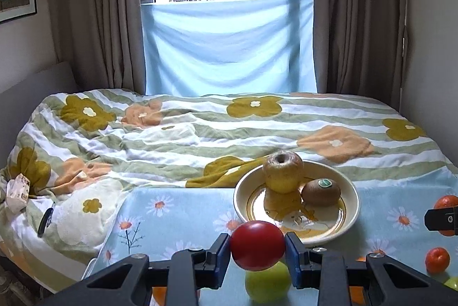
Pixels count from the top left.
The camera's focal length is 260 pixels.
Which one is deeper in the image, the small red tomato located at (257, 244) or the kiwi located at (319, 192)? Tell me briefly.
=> The kiwi is the farther one.
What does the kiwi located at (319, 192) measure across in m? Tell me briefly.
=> 0.044 m wide.
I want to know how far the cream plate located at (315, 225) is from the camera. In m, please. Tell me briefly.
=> Around 0.387 m.
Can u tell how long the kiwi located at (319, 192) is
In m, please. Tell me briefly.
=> Roughly 0.063 m at its longest.
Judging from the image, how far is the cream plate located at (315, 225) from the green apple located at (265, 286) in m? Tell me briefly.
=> Estimated: 0.146 m.
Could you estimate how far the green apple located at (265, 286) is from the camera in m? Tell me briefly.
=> Depth: 0.274 m.
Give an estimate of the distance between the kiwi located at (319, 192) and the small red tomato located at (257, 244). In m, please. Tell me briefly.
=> About 0.283 m.
